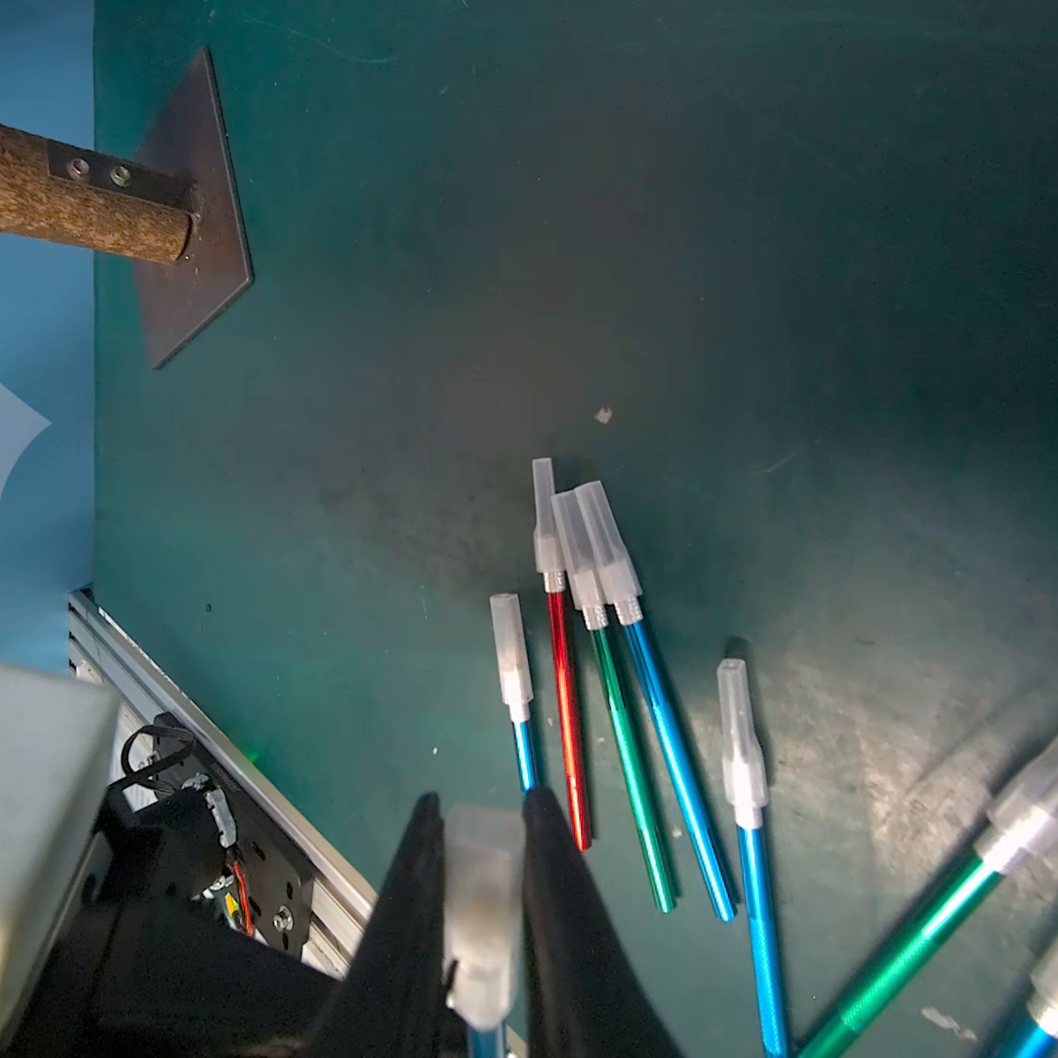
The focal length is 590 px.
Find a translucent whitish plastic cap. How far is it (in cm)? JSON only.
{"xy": [744, 758], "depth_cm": 18.4}
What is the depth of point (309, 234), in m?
0.311
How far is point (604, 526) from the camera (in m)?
0.210
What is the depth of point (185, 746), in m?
0.419
